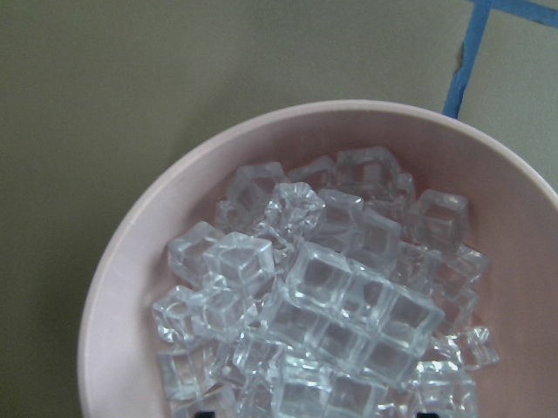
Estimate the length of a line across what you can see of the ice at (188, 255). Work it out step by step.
True span ≈ 2.9 cm
Edge pixels: (180, 277), (203, 221)
Span in pixels = √((203 - 180)² + (277 - 221)²) = 61 px
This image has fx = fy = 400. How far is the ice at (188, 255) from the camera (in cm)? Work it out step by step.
Depth = focal length × true span / span in pixels = 400 × 2.9 / 61 = 19.0 cm
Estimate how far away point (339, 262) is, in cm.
18.3
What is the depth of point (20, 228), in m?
0.234
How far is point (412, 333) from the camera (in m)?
0.188
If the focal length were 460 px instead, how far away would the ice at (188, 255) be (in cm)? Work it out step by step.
Depth = focal length × true span / span in pixels = 460 × 2.9 / 61 = 21.9 cm
